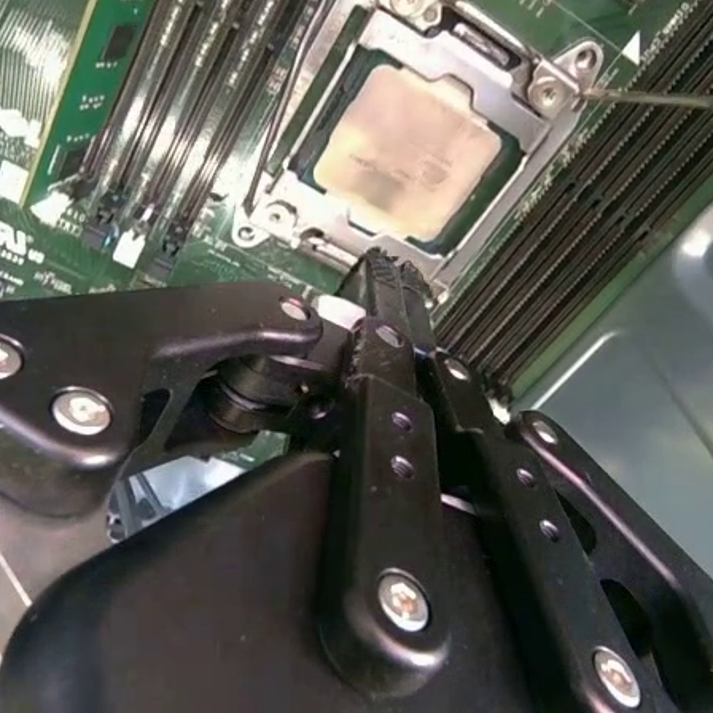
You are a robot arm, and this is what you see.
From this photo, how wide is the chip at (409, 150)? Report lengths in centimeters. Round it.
4 cm
